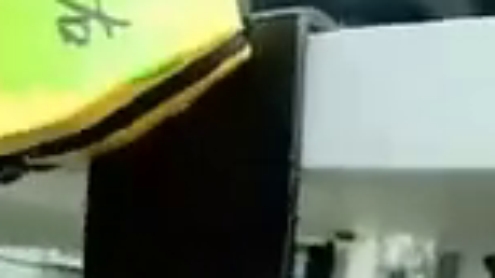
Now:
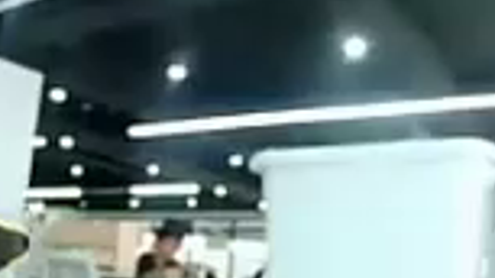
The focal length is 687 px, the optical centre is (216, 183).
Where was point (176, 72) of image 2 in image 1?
out of view
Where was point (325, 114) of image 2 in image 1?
hidden
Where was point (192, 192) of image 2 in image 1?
hidden
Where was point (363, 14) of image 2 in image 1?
out of view
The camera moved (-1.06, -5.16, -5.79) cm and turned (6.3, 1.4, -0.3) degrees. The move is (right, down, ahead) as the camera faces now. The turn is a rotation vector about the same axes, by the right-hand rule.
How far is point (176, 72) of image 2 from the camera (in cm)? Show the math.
Same point in image 1: out of view, so can't triangulate
Depth by eye ≈ 550.2 cm
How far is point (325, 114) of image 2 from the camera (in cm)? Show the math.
Same point in image 1: hidden, so can't triangulate
Depth by eye ≈ 542.5 cm
